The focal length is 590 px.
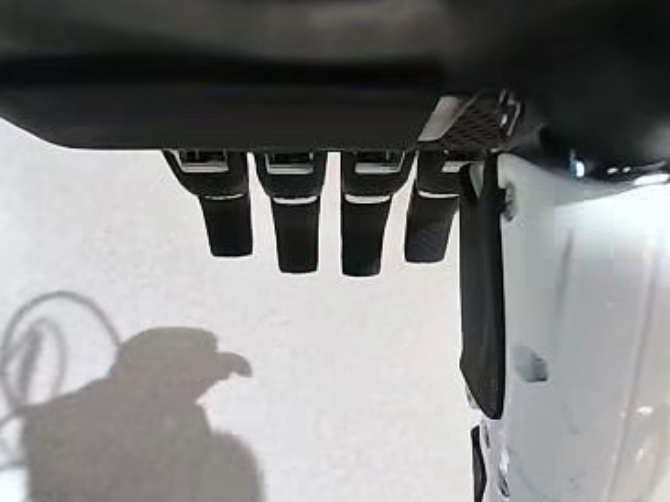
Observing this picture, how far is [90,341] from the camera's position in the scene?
535mm

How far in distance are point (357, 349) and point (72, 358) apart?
28.7cm

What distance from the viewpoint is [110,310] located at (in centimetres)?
55.4

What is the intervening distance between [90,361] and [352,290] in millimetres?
285

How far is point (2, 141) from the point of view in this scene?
580mm

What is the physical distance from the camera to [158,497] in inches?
19.74

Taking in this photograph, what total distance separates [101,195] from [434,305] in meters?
0.389

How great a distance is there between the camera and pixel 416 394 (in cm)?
64.9

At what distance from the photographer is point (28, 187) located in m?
0.572

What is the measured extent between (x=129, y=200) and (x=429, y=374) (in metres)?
0.375

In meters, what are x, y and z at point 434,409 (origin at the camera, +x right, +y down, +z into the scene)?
(0.112, 0.179, 0.650)

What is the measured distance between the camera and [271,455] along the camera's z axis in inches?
21.96

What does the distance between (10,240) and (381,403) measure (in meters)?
0.397

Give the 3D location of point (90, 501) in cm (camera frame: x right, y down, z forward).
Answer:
(-20.6, 21.1, 48.0)

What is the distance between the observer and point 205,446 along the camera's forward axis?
21.11 inches

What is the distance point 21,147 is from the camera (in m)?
0.585

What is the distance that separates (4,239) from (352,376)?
361mm

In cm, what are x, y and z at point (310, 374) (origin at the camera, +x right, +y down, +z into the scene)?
(-2.6, 13.1, 60.9)
